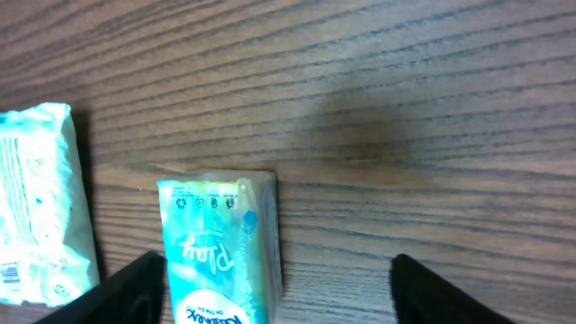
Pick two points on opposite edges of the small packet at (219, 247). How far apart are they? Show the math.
Actual span ≈ 5.1 cm
Endpoints: (166, 251), (277, 244)
Apparent span = √((277 − 166)² + (251 − 244)²) = 111 px
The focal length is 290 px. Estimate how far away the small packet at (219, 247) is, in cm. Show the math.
Distance = focal length × actual span ÷ apparent span = 290 × 5.1 ÷ 111 = 13.3 cm
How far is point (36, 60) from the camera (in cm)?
17.3
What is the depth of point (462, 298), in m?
0.065
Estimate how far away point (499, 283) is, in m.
0.126
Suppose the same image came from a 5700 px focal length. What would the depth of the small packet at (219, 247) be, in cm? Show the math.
Distance = focal length × actual span ÷ apparent span = 5700 × 5.1 ÷ 111 = 261.9 cm
